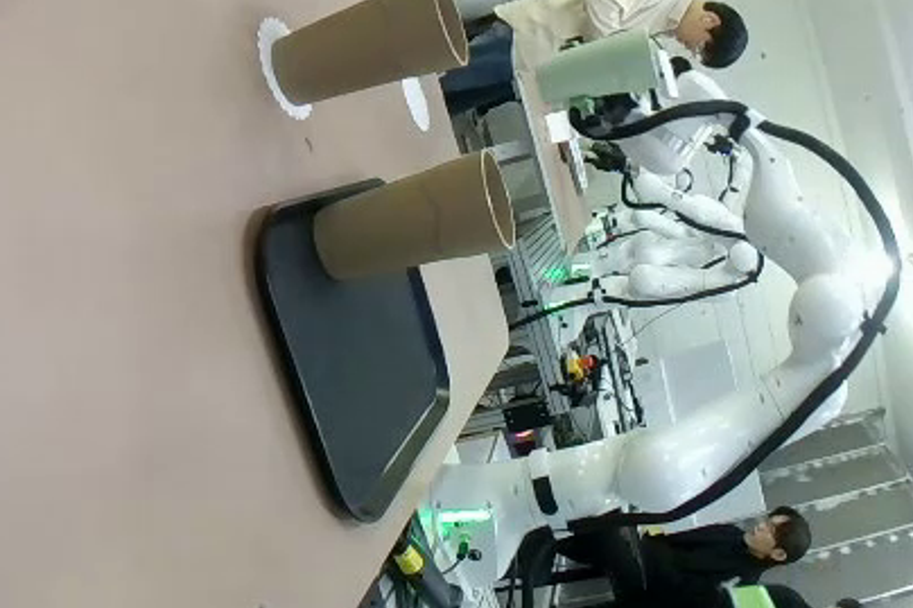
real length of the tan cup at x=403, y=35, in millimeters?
Along its longest axis, the tan cup at x=403, y=35 measures 165 mm.
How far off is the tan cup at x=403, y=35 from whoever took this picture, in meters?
From the viewpoint of this photo, the tan cup at x=403, y=35 is 0.632 m away.
